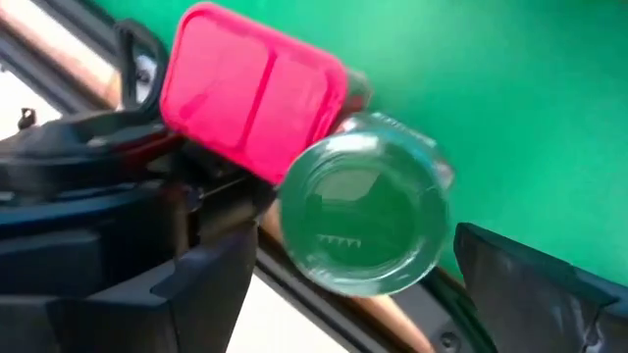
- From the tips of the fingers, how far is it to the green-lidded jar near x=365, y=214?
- Looks like 1.7 centimetres.
